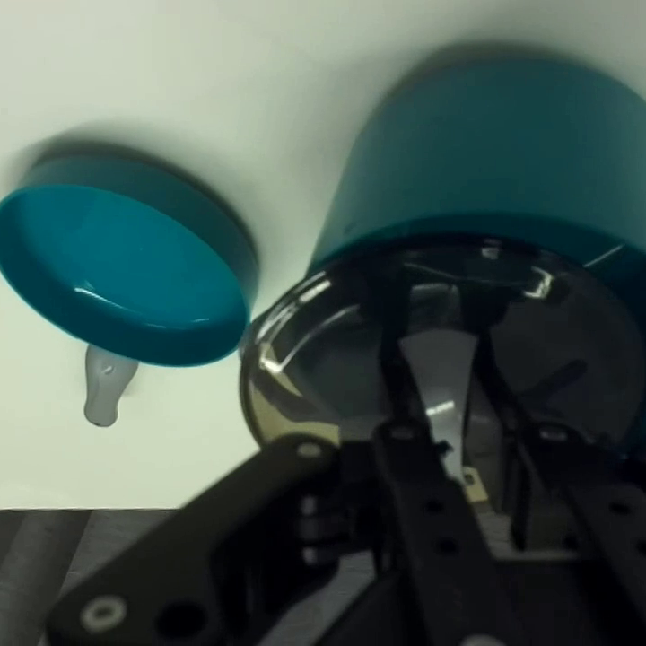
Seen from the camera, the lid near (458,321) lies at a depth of 16.5 cm.
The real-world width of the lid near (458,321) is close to 4.6 cm.
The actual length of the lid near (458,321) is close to 10.0 cm.
